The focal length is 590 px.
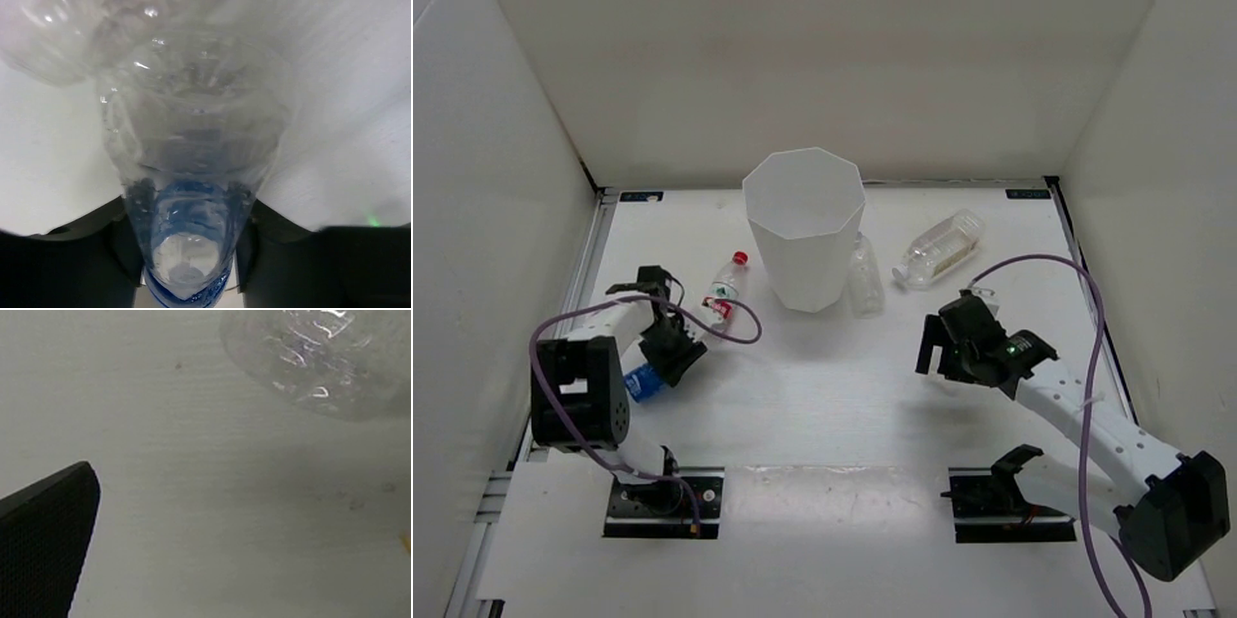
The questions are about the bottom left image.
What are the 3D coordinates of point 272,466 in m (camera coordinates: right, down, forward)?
(0.028, 0.001, 0.245)

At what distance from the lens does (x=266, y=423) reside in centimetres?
23.9

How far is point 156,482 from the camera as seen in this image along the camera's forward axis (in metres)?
0.264

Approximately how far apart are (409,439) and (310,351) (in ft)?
0.172

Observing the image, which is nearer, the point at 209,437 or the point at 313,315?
the point at 313,315

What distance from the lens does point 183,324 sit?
232 mm

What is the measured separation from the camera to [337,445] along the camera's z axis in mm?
234

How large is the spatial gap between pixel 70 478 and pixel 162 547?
13.9 centimetres

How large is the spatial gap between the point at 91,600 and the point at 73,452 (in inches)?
3.03

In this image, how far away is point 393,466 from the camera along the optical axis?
230 mm

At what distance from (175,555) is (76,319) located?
0.365ft

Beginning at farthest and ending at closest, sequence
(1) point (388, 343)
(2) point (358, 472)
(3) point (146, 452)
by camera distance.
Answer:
(3) point (146, 452), (2) point (358, 472), (1) point (388, 343)

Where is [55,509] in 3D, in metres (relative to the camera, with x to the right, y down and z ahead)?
(-0.031, 0.010, 0.133)

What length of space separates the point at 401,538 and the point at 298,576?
0.161 ft

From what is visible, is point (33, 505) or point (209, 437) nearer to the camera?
point (33, 505)

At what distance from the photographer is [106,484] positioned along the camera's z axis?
0.890ft

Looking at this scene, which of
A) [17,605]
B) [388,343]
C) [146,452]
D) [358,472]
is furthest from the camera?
[146,452]

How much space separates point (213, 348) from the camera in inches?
9.14

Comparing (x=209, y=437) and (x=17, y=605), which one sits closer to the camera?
(x=17, y=605)

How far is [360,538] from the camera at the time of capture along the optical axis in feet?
0.812

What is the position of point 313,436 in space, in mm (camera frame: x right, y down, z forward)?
(43, -11, 235)

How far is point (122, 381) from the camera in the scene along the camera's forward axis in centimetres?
24.9

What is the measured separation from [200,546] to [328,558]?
0.057 metres
